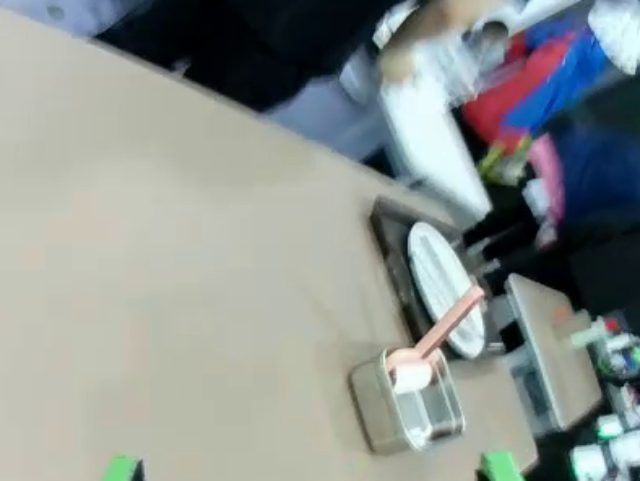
[request] Point (145, 233) or point (505, 420), farther from camera?
[reply] point (505, 420)
[request] Distance of point (530, 44) from the lens? (Unit: mm)
[reply] About 2116 millimeters.
[request] Taking 7000 millimeters as the threshold, is point (619, 90) beyond it from the camera? True or false?
[reply] False.
[request] How far away from the viewer does point (64, 411) sit? (Unit: mm)
[reply] I'd estimate 360 millimeters.
[request] What's the depth to point (184, 340)? (Unit: mm)
[reply] Approximately 487 millimeters.
[request] Could you work out the distance between point (184, 340) and point (505, 420)? (Unit: mm)
[reply] ~778 millimeters
[request] From the camera, how far is point (551, 392)? (Unit: mm)
[reply] Depth: 1963 millimeters.
